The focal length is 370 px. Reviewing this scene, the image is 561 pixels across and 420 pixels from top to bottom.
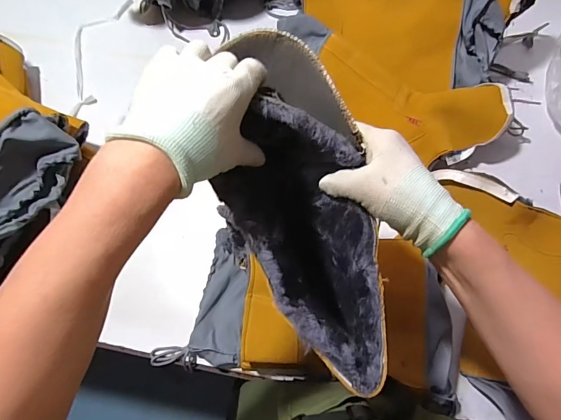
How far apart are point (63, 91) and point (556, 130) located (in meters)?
1.03

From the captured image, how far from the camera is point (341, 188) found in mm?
303

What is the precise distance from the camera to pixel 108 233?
21.9 cm

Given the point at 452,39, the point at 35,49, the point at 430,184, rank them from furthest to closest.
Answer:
the point at 35,49 > the point at 452,39 > the point at 430,184

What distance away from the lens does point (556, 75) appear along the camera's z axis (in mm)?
679

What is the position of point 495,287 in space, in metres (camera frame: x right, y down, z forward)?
(0.160, 0.057, 0.265)

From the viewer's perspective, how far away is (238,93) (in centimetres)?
26.3

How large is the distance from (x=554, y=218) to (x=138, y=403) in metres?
1.37

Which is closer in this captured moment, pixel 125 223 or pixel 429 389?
pixel 125 223

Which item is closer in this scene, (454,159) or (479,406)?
(479,406)

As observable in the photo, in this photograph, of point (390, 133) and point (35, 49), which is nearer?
point (390, 133)

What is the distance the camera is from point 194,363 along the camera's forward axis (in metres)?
0.61

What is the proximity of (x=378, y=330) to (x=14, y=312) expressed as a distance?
234mm

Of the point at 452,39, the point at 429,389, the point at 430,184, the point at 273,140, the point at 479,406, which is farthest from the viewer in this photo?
the point at 452,39

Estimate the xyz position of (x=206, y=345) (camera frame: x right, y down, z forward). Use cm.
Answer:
(-11.5, 21.4, 58.8)

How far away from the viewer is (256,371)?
1.949ft

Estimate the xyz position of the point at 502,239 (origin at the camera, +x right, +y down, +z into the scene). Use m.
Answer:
(0.359, 0.048, 0.576)

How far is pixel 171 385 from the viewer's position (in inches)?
53.19

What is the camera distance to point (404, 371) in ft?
1.61

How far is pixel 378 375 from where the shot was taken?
0.27m

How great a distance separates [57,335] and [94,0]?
3.337 feet

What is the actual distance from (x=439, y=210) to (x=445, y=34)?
0.51 metres

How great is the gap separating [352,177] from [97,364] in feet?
4.33
